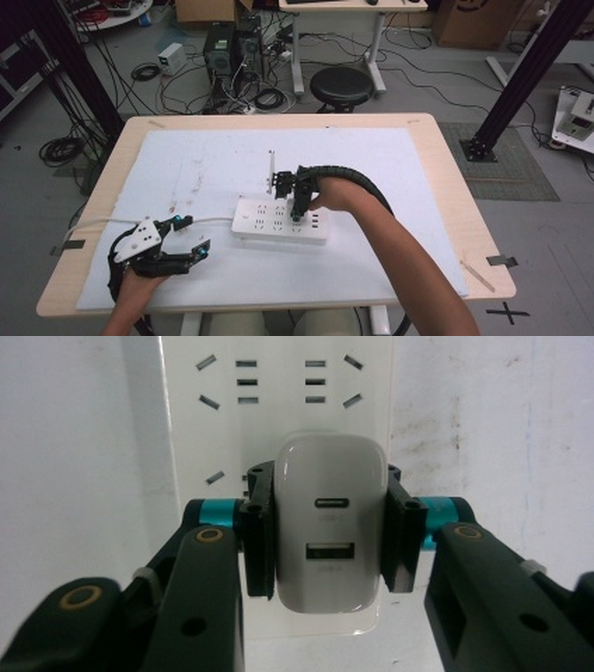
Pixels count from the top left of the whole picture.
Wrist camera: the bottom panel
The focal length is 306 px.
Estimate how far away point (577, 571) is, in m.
0.180
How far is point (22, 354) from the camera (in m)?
0.129
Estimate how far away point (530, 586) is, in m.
0.056
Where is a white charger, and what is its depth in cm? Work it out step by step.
Position in the image: (332, 539)
Opposite edges: (331, 436), (331, 614)
Apparent span = 614 − 436 = 178 px
Actual span ≈ 5.5 cm
Distance from the camera = focal length × actual span / apparent span = 306 × 5.5 / 178 = 9.5 cm
